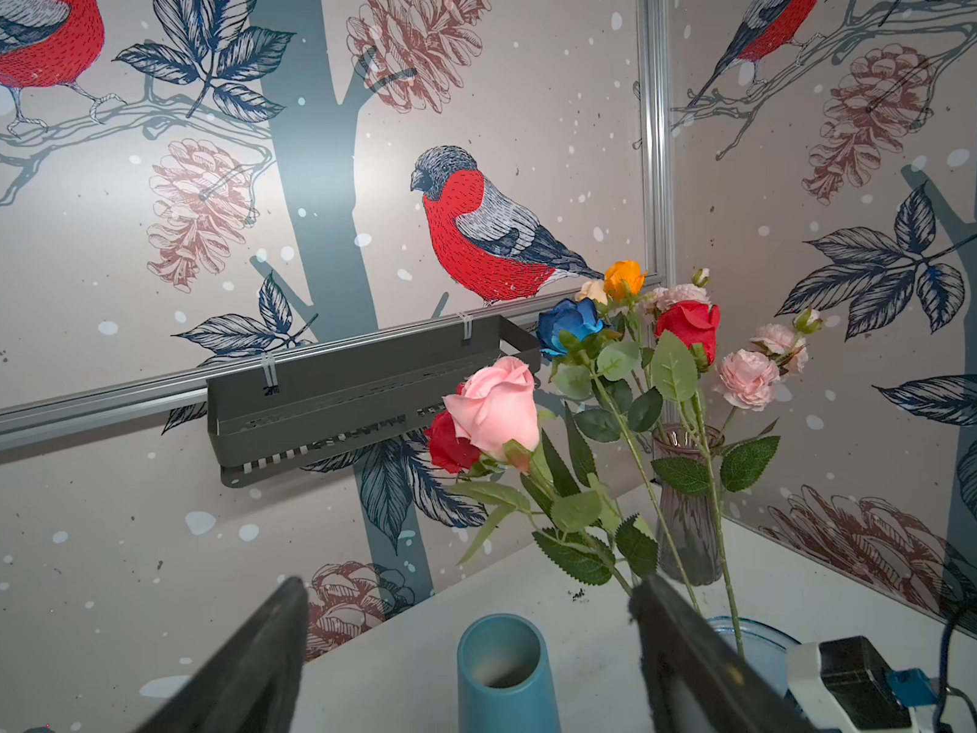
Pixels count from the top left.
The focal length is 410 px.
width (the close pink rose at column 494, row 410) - 4.7 cm
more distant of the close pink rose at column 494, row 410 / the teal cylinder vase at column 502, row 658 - the teal cylinder vase
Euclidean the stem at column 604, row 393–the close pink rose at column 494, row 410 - 17.7 cm
